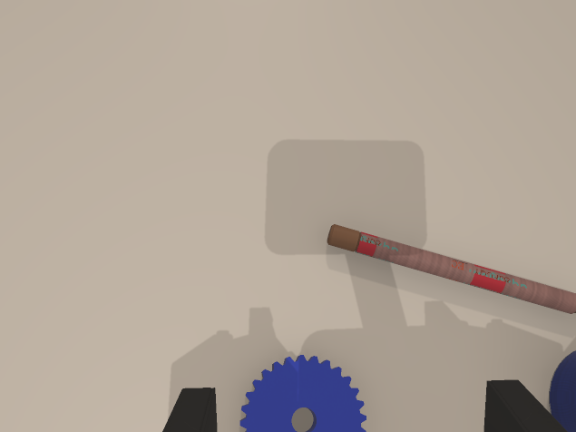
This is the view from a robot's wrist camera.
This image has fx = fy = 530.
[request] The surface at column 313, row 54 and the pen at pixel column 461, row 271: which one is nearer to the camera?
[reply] The pen at pixel column 461, row 271
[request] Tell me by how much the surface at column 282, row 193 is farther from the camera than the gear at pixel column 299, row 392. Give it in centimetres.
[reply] 3.7 cm
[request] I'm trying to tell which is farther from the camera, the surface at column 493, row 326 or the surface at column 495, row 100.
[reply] The surface at column 495, row 100
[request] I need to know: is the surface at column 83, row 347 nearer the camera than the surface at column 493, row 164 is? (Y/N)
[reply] Y
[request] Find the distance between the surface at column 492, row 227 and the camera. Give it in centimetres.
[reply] 26.1 cm
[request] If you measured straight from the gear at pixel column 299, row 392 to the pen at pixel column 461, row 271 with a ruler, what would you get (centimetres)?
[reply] 9.1 cm
